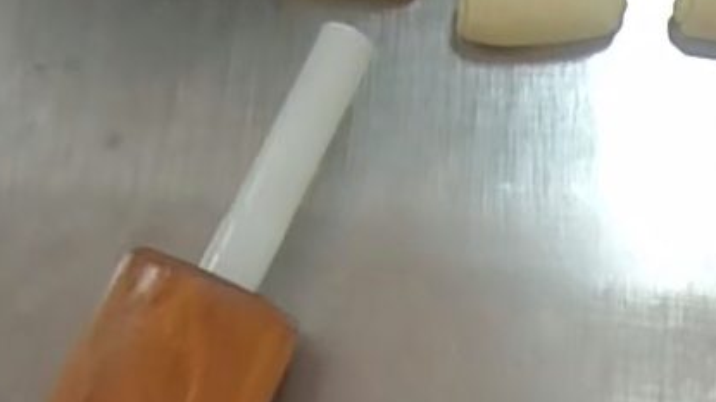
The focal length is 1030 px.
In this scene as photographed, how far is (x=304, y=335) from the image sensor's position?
0.449m

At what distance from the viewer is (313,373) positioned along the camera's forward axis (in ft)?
1.462

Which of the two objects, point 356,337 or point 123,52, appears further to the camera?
point 123,52

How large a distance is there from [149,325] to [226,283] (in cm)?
3.3

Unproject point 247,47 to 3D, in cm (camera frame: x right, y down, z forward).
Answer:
(-5.3, -7.4, 49.8)

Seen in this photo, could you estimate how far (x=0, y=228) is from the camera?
1.588 ft

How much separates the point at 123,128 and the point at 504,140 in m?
0.180

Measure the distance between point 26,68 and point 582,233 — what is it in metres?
0.277

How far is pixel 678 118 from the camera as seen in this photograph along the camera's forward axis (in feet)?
1.522

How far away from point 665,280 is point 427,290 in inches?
4.07

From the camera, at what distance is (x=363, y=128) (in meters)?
0.480

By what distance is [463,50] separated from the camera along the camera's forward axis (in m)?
0.482

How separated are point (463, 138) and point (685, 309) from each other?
0.409 feet

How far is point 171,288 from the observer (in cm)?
39.4

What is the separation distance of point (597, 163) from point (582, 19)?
6.8 cm

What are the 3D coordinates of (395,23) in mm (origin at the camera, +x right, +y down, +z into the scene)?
(18, -85, 493)

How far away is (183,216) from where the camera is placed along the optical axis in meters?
0.475

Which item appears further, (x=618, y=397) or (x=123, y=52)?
(x=123, y=52)

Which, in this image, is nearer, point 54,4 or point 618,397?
point 618,397

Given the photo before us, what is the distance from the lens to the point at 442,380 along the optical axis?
44.4 centimetres

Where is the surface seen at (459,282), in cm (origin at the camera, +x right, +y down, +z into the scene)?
(4.5, 3.6, 45.5)
